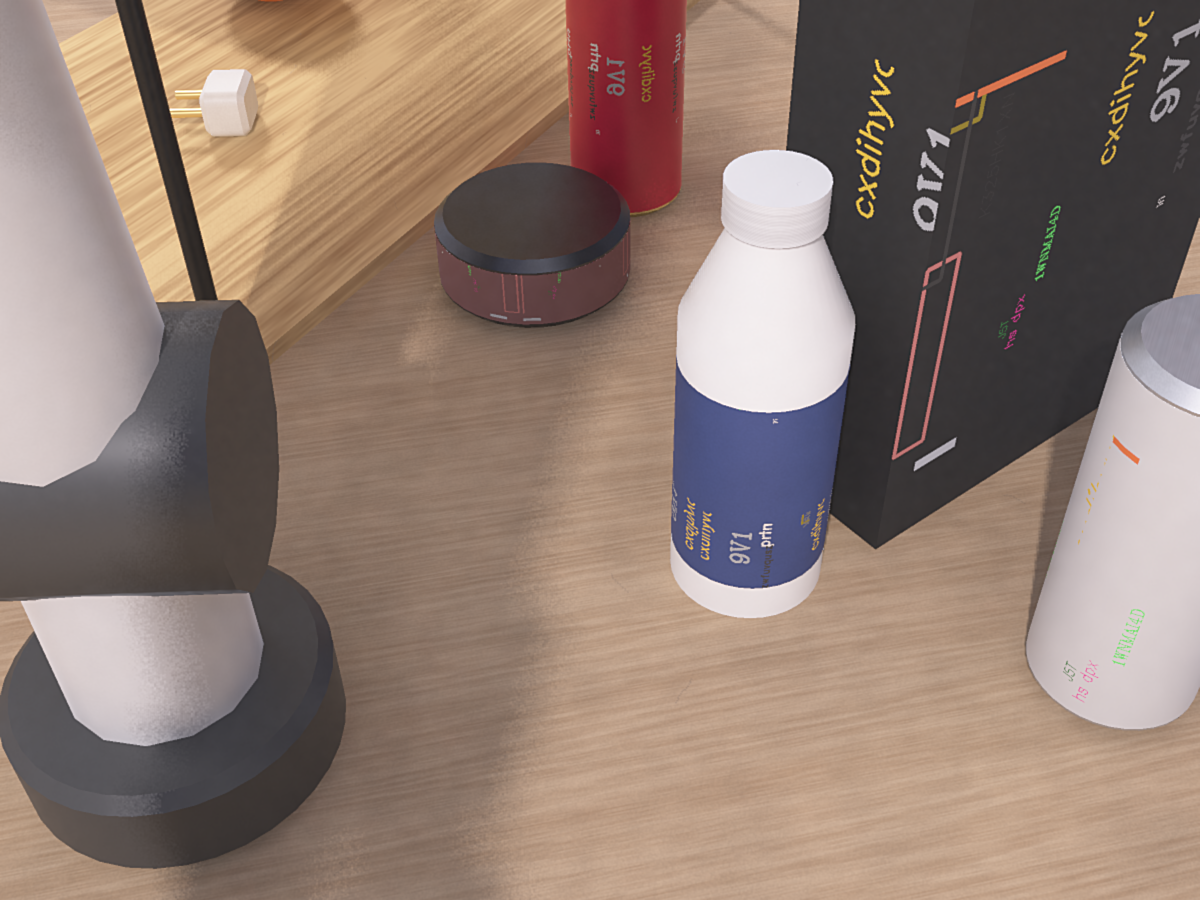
Input: So which is further, the can at (533, 244) or the bottle at (760, 393)?
(A) the can
(B) the bottle
Output: (A)
Input: Camera distance of the surface at (565, 274)?
(A) 38.0 cm
(B) 81.6 cm
(C) 55.7 cm
Output: (C)
Input: which is deeper the charger at (223, 103) or the surface at (1194, 501)
(A) the charger at (223, 103)
(B) the surface at (1194, 501)
Output: (A)
